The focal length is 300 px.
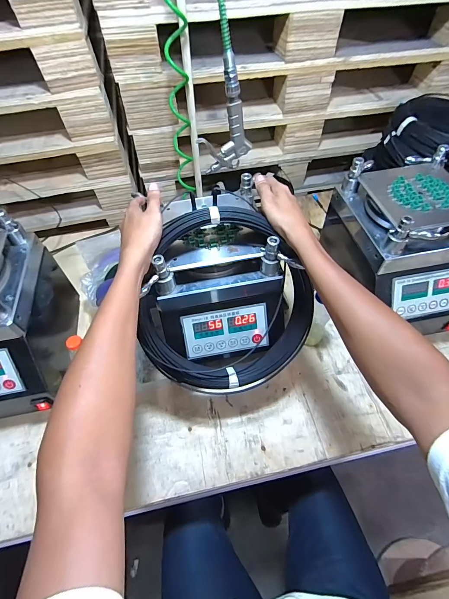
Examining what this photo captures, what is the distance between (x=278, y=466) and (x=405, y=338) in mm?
359

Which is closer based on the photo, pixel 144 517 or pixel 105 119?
pixel 105 119

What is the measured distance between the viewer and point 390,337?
32.7cm

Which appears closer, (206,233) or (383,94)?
(206,233)

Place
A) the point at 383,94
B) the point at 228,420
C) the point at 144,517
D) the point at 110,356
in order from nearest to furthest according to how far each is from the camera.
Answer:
the point at 110,356 → the point at 228,420 → the point at 383,94 → the point at 144,517

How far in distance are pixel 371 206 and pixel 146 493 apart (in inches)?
25.86

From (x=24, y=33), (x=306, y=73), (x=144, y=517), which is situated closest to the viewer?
(x=24, y=33)

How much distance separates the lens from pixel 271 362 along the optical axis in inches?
20.81

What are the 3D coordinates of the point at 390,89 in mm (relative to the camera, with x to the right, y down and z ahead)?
(521, -658, 941)

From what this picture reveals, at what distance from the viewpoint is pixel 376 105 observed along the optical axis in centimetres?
92.2

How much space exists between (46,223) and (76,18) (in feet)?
1.93

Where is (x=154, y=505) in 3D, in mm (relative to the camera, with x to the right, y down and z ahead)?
(-121, 356, 519)

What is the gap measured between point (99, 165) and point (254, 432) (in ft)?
2.82

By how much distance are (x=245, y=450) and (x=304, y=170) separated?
93.0cm

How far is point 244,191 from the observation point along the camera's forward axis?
0.57m

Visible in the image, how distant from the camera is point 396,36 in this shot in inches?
36.54

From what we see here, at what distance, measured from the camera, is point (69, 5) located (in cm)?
63.4

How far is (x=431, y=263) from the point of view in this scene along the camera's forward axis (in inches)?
21.40

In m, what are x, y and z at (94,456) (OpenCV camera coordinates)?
(-0.110, 0.133, 0.254)

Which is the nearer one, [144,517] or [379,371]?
[379,371]

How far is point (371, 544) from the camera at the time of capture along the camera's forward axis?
110.7 centimetres

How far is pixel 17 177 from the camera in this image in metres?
0.92

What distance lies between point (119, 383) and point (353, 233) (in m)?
0.51
